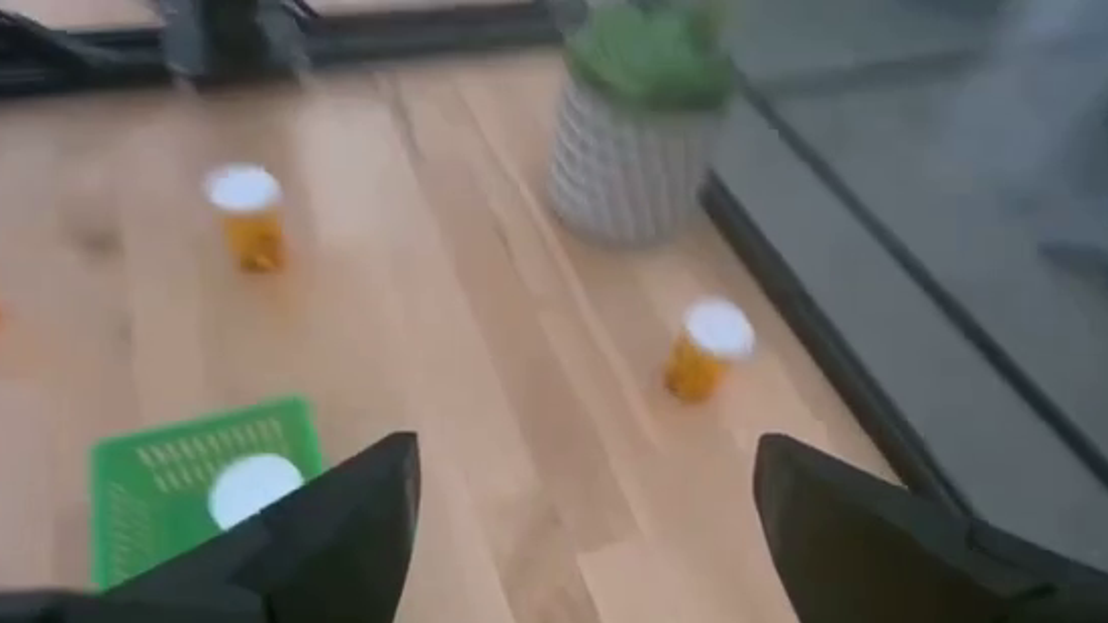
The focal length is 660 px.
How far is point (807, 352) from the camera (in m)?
0.517
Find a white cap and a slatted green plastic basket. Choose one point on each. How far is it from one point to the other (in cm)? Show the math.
White cap: at (718, 330), depth ≈ 43.3 cm
Slatted green plastic basket: at (158, 466), depth ≈ 36.3 cm
Difference in the image plane ≈ 34.0 cm
Depth difference = 43.3 − 36.3 = 7.0 cm
Total distance = √(difference in the image plane² + depth difference²) = √(34.0² + 7.0²) = 34.7 cm
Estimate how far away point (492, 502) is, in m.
0.414
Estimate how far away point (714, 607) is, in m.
0.392
